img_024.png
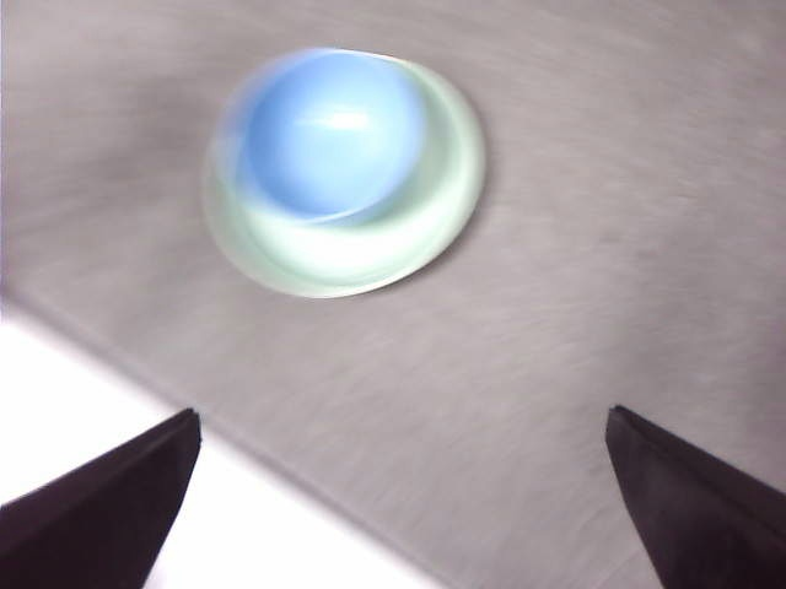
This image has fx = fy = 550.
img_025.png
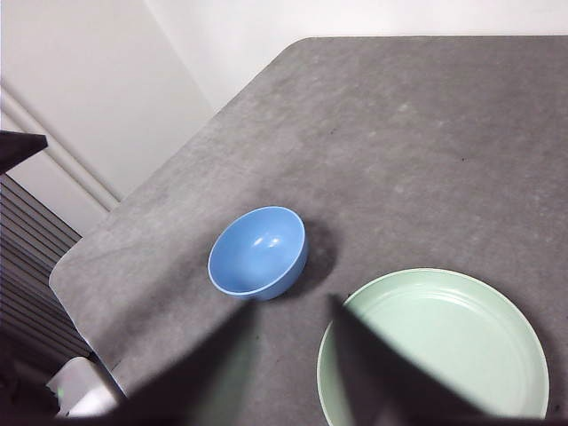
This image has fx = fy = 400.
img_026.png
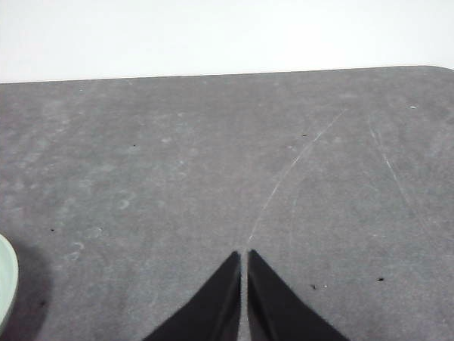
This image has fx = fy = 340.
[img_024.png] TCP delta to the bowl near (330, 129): 5.7 cm left, 3.5 cm up, 34.1 cm forward
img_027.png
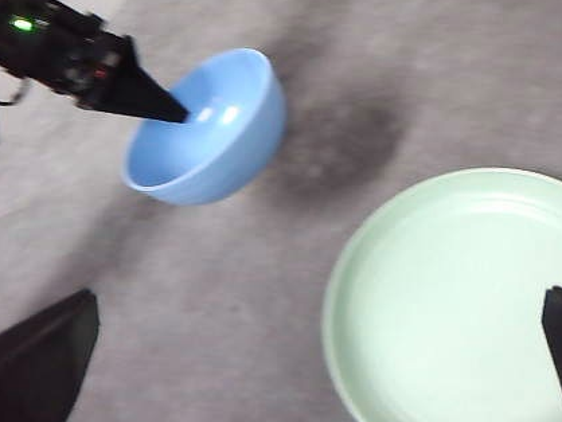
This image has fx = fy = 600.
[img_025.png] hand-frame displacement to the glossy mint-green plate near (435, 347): 13.9 cm right, 19.2 cm down, 21.2 cm forward
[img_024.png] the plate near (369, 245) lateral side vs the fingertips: Left
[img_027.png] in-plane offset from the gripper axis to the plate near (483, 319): 10.6 cm right, 16.6 cm down
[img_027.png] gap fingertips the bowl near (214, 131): 40.1 cm
